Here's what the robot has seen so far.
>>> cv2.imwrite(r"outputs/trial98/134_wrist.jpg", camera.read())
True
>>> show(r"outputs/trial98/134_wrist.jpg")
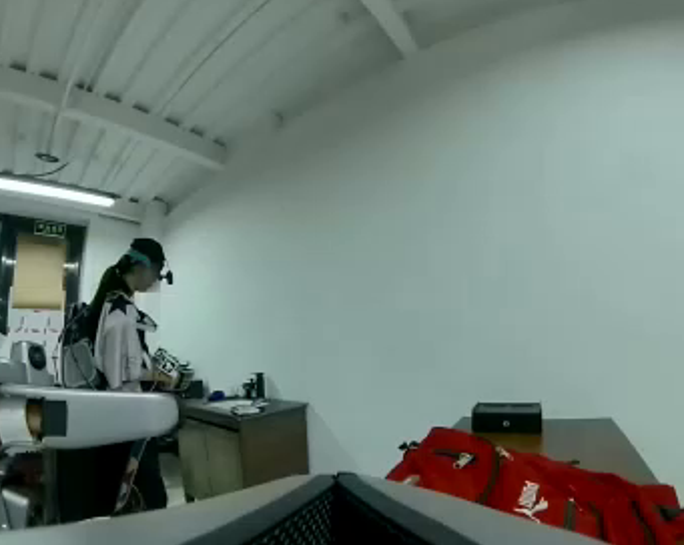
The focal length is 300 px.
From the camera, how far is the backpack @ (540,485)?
The z-distance from the camera to the backpack @ (540,485) is 0.36 m.

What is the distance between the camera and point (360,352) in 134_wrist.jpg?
The camera's distance to point (360,352) in 134_wrist.jpg comes out to 1.52 m.

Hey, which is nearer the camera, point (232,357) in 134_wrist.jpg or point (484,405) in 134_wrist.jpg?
Of point (232,357) in 134_wrist.jpg and point (484,405) in 134_wrist.jpg, nearest the camera position is point (484,405) in 134_wrist.jpg.

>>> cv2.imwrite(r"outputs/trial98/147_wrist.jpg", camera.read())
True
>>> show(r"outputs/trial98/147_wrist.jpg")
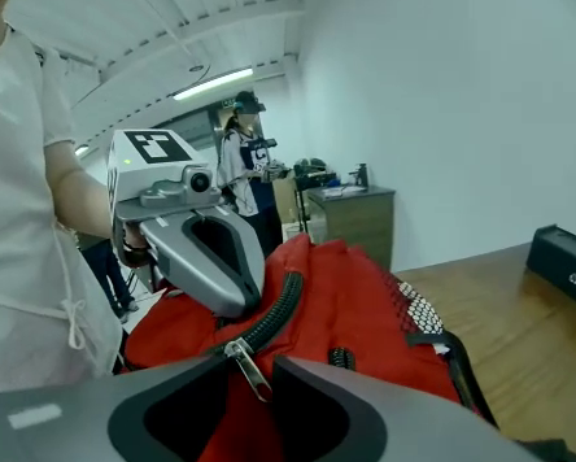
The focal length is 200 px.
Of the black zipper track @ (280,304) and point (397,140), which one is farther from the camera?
Between point (397,140) and the black zipper track @ (280,304), the one lying at greater depth is point (397,140).

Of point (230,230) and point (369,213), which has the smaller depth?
Depth-wise, of point (230,230) and point (369,213), the nearer is point (230,230).

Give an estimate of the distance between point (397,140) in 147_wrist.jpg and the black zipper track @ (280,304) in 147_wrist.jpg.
The straight-line distance between point (397,140) in 147_wrist.jpg and the black zipper track @ (280,304) in 147_wrist.jpg is 1.34 m.

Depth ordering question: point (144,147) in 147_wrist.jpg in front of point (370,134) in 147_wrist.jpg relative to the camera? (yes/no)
Yes

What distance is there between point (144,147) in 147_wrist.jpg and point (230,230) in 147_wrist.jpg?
The distance from point (144,147) in 147_wrist.jpg to point (230,230) in 147_wrist.jpg is 0.10 m.

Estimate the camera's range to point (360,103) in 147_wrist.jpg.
In camera coordinates, point (360,103) in 147_wrist.jpg has a depth of 1.42 m.

